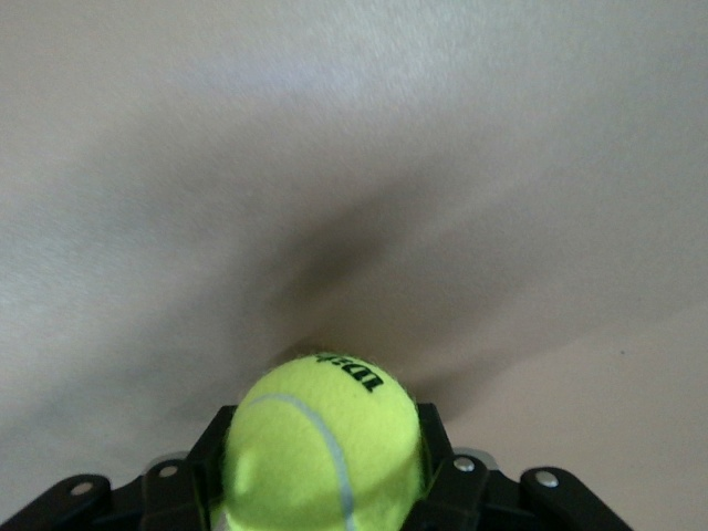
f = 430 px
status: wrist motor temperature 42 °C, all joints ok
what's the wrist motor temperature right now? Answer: the wrist motor is at 42 °c.
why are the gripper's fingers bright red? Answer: they aren't red, they're black.
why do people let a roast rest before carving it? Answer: resting helps the meat hold onto its juices when it's cut.
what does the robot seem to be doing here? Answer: picking up or moving a ball
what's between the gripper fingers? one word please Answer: ball
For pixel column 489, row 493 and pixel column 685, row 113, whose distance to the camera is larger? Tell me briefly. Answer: Pixel column 685, row 113, by depth.
